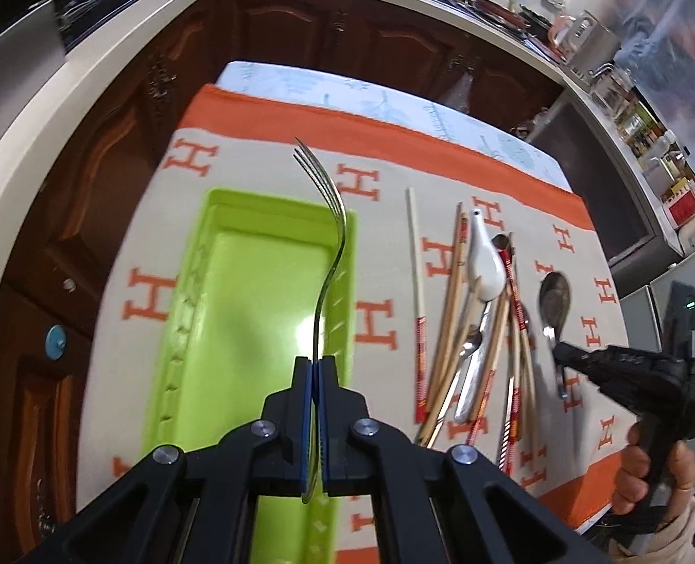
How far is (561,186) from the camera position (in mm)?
501

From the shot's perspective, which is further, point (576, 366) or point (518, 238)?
point (518, 238)

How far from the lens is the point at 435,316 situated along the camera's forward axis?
0.28 meters

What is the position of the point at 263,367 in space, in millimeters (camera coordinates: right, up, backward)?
(-60, -62, -217)

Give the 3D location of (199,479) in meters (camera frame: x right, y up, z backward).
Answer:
(-0.038, -0.053, -0.065)

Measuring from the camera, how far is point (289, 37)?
0.66 meters

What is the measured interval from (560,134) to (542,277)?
806 millimetres

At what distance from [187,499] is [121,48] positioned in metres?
0.42

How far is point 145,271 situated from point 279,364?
13.1cm

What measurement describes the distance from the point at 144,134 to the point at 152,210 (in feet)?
0.93

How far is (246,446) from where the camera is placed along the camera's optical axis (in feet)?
0.25

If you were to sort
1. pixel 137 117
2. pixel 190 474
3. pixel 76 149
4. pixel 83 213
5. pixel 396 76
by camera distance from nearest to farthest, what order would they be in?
pixel 190 474 < pixel 76 149 < pixel 83 213 < pixel 137 117 < pixel 396 76

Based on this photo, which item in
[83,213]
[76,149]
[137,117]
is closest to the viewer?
[76,149]

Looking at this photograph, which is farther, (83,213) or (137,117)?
(137,117)

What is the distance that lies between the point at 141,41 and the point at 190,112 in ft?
0.50

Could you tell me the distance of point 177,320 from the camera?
17.8 centimetres

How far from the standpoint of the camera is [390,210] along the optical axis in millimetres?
317

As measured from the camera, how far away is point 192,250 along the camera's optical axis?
19.2 cm

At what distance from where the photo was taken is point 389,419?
22.9 centimetres

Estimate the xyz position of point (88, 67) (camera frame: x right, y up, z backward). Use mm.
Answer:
(-254, 221, -180)

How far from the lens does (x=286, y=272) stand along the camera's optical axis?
25.4cm

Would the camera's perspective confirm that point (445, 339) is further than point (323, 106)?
No

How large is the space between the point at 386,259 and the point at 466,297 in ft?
0.30
